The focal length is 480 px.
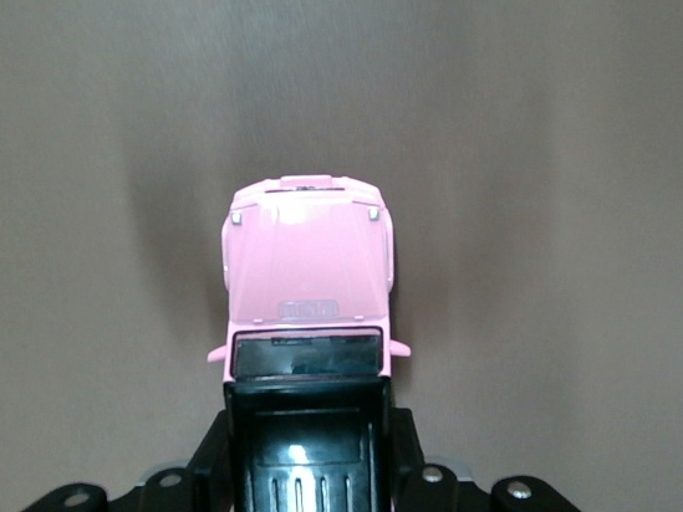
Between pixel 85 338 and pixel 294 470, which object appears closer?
pixel 294 470

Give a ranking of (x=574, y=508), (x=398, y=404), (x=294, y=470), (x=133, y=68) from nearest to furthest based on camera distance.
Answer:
(x=574, y=508), (x=294, y=470), (x=133, y=68), (x=398, y=404)

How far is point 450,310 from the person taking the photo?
168 millimetres

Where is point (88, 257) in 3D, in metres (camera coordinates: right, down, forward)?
(-0.084, 0.001, 0.160)

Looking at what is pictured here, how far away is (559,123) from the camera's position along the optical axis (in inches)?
6.25

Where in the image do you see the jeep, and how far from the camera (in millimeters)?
[306, 272], 138 millimeters

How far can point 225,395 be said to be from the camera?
131mm

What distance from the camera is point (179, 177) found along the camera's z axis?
0.16 meters

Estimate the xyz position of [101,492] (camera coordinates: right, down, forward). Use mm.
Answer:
(-56, 56, 113)

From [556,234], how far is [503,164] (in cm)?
3.1

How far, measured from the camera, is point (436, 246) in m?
0.16

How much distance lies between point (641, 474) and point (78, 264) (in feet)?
0.71

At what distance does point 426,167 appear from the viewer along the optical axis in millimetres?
159

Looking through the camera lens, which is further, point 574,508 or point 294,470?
point 294,470

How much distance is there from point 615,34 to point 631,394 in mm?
127

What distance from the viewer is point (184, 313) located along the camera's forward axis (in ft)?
0.54

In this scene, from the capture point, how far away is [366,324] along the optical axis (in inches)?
5.46

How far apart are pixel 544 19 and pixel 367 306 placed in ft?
0.36
